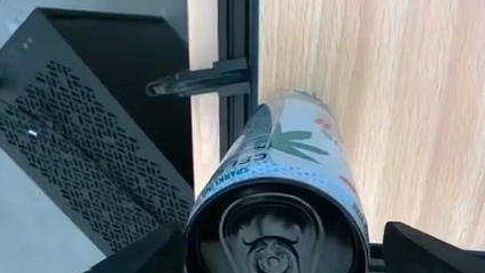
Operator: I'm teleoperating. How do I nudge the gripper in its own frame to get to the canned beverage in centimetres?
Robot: left by 0.3 centimeters, up by 0.8 centimeters, back by 0.7 centimeters
